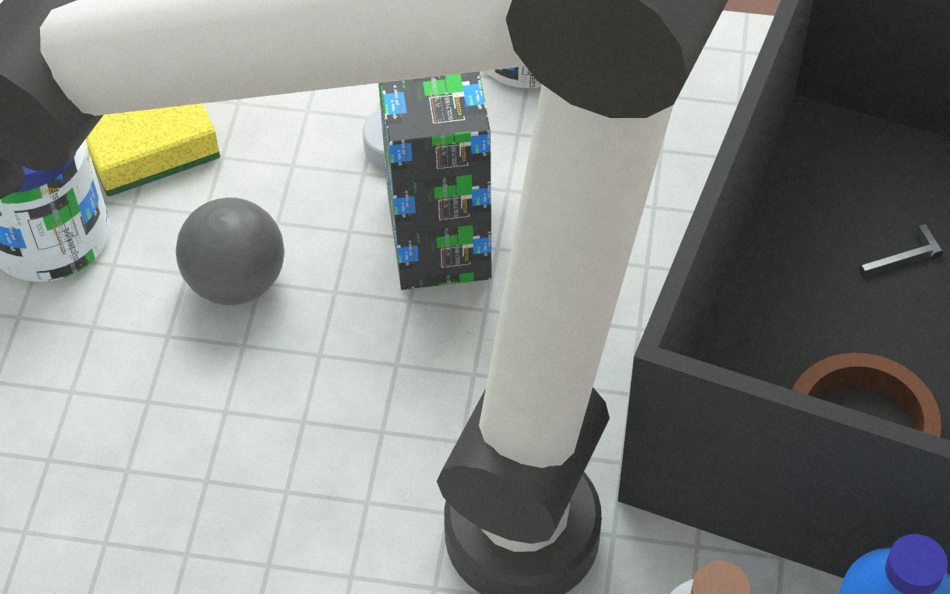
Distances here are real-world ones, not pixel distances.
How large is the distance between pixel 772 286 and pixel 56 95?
55.5 cm

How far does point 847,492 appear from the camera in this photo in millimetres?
1027

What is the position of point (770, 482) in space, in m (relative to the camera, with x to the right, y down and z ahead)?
(0.174, 0.109, 1.051)

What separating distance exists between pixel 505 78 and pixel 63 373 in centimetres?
38.9

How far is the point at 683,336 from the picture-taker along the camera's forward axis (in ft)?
3.655

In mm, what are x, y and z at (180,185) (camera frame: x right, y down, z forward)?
(-212, -80, 1290)

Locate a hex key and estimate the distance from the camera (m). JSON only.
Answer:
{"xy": [905, 256], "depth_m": 1.233}

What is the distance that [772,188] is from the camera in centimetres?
127.9

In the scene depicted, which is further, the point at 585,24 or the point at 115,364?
the point at 115,364

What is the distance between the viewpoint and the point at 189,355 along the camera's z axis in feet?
3.960

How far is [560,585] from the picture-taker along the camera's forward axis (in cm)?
108.6

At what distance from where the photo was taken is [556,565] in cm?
107.6

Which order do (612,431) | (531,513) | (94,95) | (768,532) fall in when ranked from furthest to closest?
(612,431), (768,532), (531,513), (94,95)

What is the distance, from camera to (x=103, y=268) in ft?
4.098

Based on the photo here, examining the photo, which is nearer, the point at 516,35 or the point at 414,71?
the point at 516,35

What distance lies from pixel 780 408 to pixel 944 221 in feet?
1.114

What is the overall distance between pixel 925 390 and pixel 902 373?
18mm

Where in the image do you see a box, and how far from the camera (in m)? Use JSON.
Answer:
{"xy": [438, 178], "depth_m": 1.140}

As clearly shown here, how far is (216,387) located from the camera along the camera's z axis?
3.912 ft
